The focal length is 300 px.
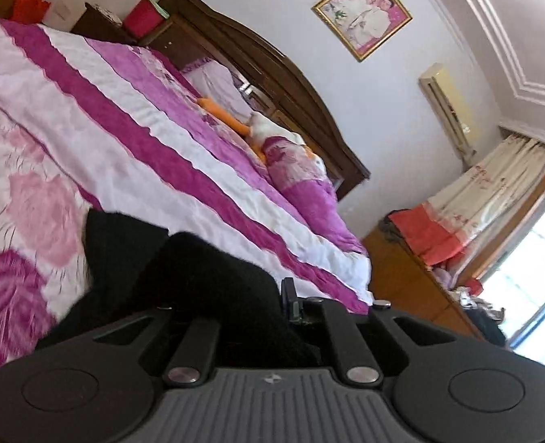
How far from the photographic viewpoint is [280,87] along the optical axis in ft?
6.61

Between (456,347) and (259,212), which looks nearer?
(456,347)

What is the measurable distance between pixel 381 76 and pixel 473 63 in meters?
1.03

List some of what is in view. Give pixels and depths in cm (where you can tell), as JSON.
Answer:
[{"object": "wooden dresser", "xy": [417, 280], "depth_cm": 198.9}, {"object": "black knitted garment", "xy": [202, 276]}, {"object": "dark wooden headboard", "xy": [275, 77], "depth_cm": 197.8}]

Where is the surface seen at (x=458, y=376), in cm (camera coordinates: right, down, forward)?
(4.2, 3.5, 5.2)

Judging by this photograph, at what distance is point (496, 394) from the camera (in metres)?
0.04

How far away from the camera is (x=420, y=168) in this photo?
2495 millimetres

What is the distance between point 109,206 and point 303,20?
210.6 centimetres

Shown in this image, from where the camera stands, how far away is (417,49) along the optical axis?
1999 mm

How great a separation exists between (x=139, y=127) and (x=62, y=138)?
31.3 centimetres

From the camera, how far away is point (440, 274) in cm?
204.8

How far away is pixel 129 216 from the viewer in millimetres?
367

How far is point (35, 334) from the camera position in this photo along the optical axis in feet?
0.54

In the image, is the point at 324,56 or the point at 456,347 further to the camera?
the point at 324,56

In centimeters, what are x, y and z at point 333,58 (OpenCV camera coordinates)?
(45.2, -121.2, 199.8)

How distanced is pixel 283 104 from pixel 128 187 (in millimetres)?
1864

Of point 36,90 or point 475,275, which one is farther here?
point 475,275

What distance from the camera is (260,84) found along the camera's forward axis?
78.01 inches
